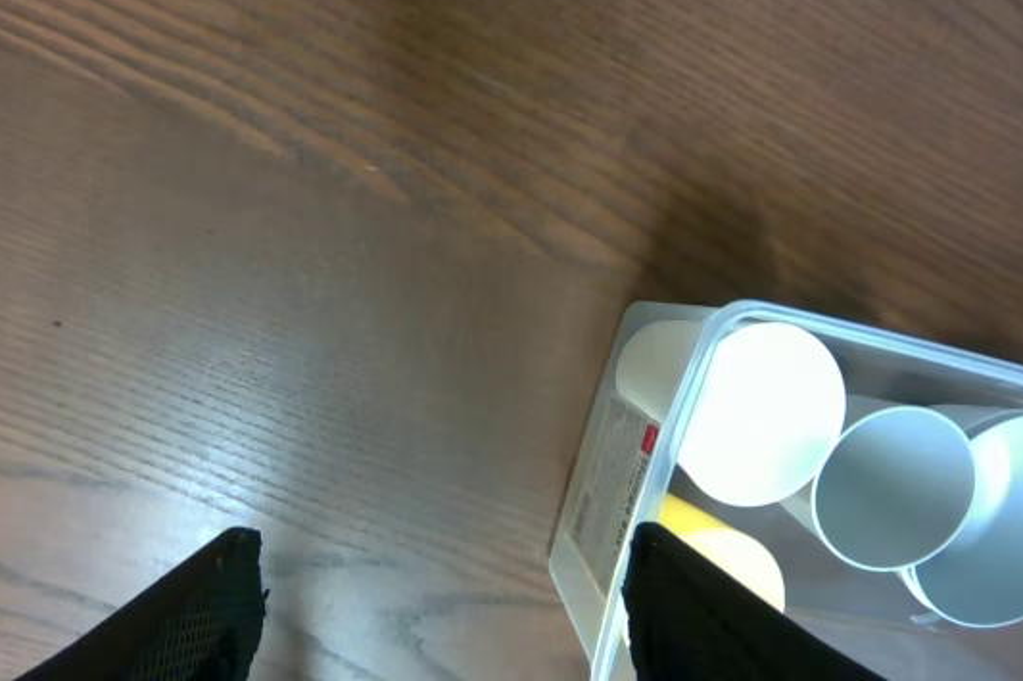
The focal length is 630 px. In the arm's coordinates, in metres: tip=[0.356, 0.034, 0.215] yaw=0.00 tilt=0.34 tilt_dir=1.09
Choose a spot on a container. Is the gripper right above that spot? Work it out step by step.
Container: at (855, 605)
Spot straight below the gripper: (357, 334)
Gap right in the image: about 0.312 m
Gap up in the image: about -0.179 m
Image right, in the arm's axes = (cos(yaw), sin(yaw)) = (cos(0.00), sin(0.00)) = (1.000, 0.000)
Image up, in the arm's axes = (-sin(yaw), cos(yaw)) = (0.000, 1.000)
Move = gap right * image right + gap up * image up = 0.312 * (1.000, 0.000) + (-0.179) * (0.000, 1.000) = (0.312, -0.179) m
New position = tip + move = (0.356, 0.034) + (0.312, -0.179) = (0.668, -0.145) m
Distance to move = sqrt(0.312^2 + (-0.179)^2) = 0.360 m
Lined up (within 0.02 m)? 0.360 >= 0.02, so no
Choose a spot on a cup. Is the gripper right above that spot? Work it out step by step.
Cup: at (883, 507)
Spot straight below the gripper: (357, 334)
Gap right in the image: about 0.247 m
Gap up in the image: about -0.077 m
Image right, in the arm's axes = (cos(yaw), sin(yaw)) = (cos(0.00), sin(0.00)) = (1.000, 0.000)
Image up, in the arm's axes = (-sin(yaw), cos(yaw)) = (0.000, 1.000)
Move = gap right * image right + gap up * image up = 0.247 * (1.000, 0.000) + (-0.077) * (0.000, 1.000) = (0.247, -0.077) m
New position = tip + move = (0.356, 0.034) + (0.247, -0.077) = (0.603, -0.043) m
Distance to move = sqrt(0.247^2 + (-0.077)^2) = 0.259 m
Lined up (within 0.02 m)? 0.259 >= 0.02, so no
